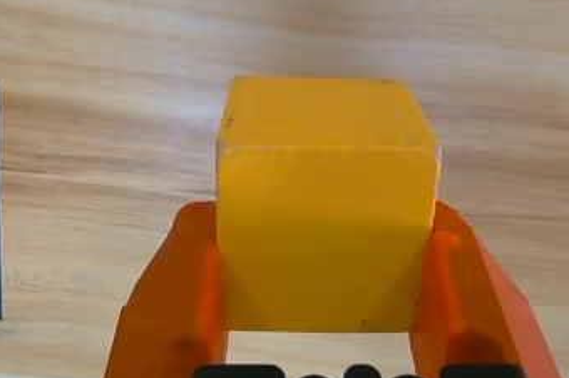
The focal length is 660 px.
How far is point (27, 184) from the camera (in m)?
0.253
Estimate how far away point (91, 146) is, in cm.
24.8
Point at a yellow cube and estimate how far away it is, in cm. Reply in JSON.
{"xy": [327, 159], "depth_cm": 11.7}
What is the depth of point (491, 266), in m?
0.118
